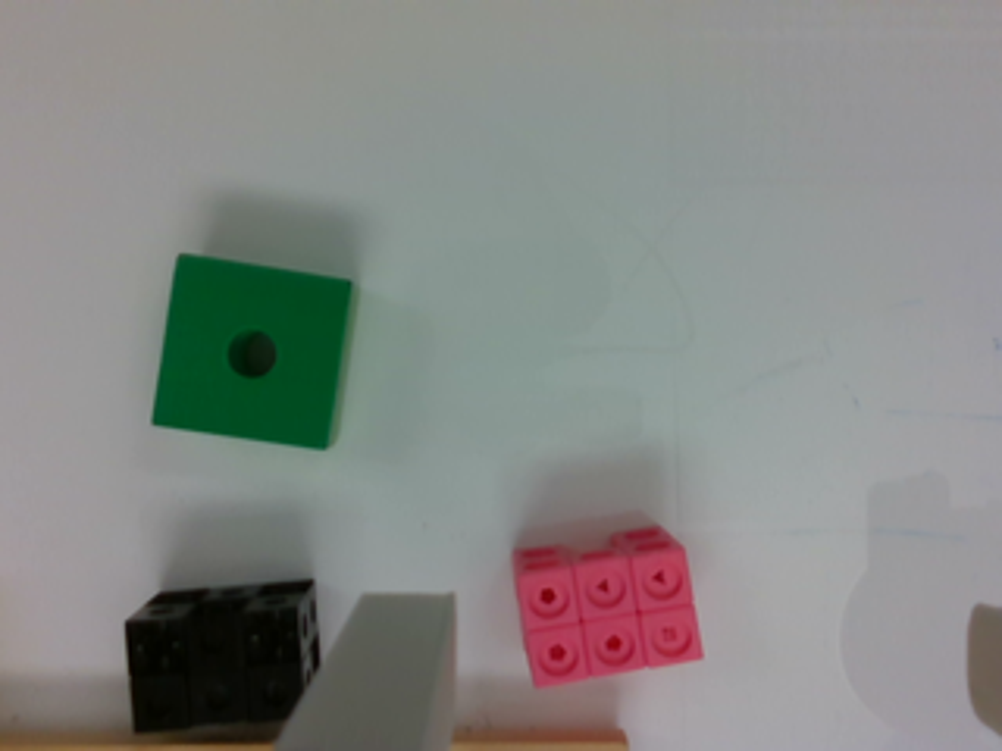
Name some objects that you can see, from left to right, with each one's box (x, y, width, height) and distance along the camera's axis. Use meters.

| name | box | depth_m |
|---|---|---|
| black cube block | [125, 591, 82, 85] | 0.318 |
| black cube block | [132, 676, 59, 56] | 0.318 |
| green block with hole | [153, 253, 201, 194] | 0.337 |
| black cube block | [188, 670, 59, 56] | 0.319 |
| black cube block | [191, 585, 69, 91] | 0.319 |
| black cube block | [244, 582, 72, 88] | 0.320 |
| black cube block | [247, 657, 66, 66] | 0.321 |
| pink cube block | [514, 548, 65, 84] | 0.322 |
| pink cube block | [526, 626, 63, 62] | 0.325 |
| pink cube block | [573, 548, 63, 72] | 0.322 |
| pink cube block | [582, 613, 63, 63] | 0.324 |
| pink cube block | [611, 526, 81, 87] | 0.323 |
| pink cube block | [639, 604, 66, 63] | 0.326 |

